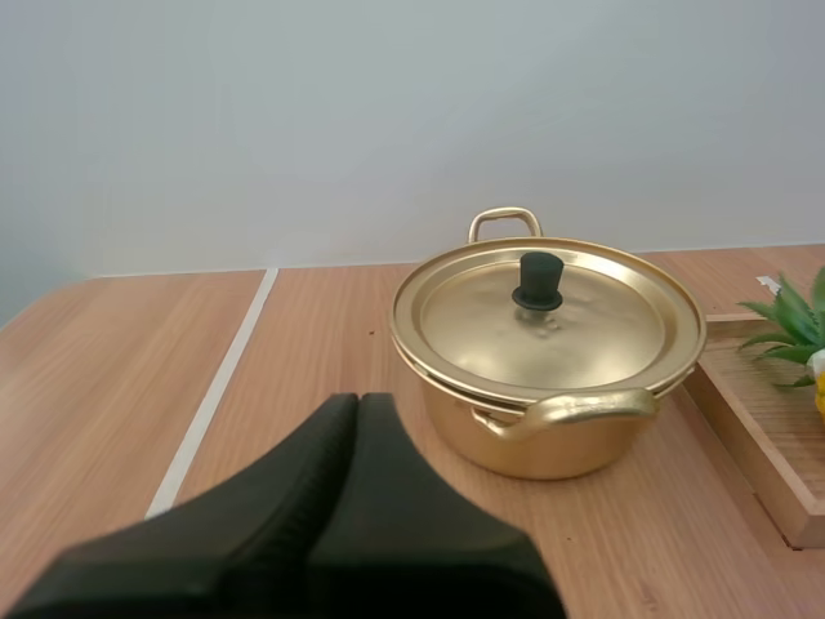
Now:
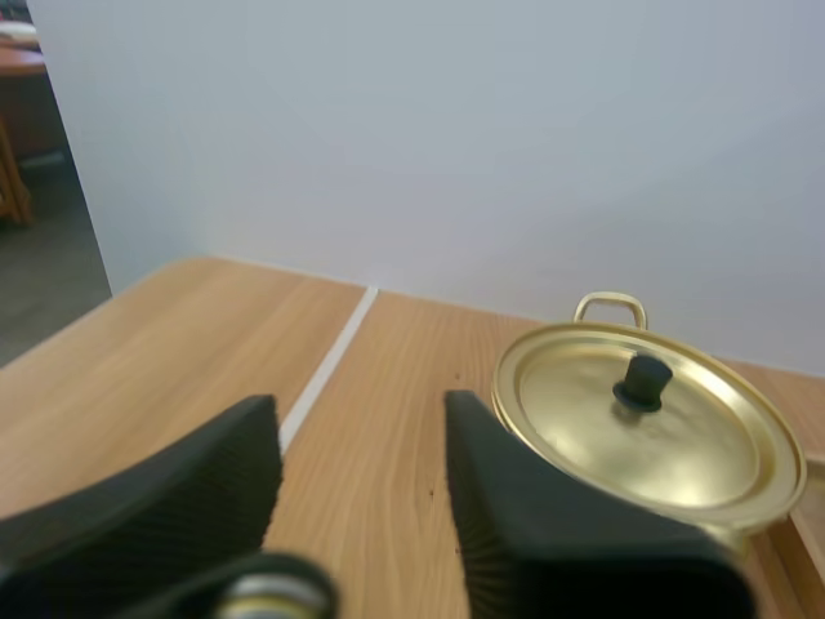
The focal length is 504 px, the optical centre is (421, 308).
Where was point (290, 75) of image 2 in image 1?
[110, 57]
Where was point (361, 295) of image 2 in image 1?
[261, 279]
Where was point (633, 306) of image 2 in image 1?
[523, 215]
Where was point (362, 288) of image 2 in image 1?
[261, 271]
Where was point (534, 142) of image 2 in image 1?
[390, 75]
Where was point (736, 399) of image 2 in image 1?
[629, 273]
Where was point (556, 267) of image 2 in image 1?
[447, 201]
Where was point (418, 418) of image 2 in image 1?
[337, 383]
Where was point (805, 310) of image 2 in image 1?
[688, 185]
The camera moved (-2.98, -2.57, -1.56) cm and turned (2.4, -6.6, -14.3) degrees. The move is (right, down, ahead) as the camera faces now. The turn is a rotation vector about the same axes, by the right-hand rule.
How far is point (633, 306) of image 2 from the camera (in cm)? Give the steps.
Match in image 1: (523, 215)
Lens distortion: small
Without the rotation = (523, 215) rotated by (-2.4, 6.6, 14.3) degrees = (602, 270)
Shift in y = 270 − 306 = -36 px
Pixels from centre = 270 − 308 = -38 px
Depth = (focal length × move down − pixels from centre × move ahead) / shift = (504 × (-2.57) − (-38) × (-1.56)) / (-36) = (-1295.28 − 59.28) / (-36) = -1354.56 / (-36) = 37.6 cm
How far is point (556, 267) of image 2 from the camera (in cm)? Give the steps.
Match in image 1: (447, 201)
Lens distortion: small
Without the rotation = (447, 201) rotated by (-2.4, 6.6, 14.3) degrees = (528, 238)
Shift in y = 238 − 267 = -29 px
Pixels from centre = 238 − 308 = -70 px
Depth = (focal length × move down − pixels from centre × move ahead) / shift = (504 × (-2.57) − (-70) × (-1.56)) / (-29) = (-1295.28 − 109.2) / (-29) = -1404.48 / (-29) = 48.4 cm
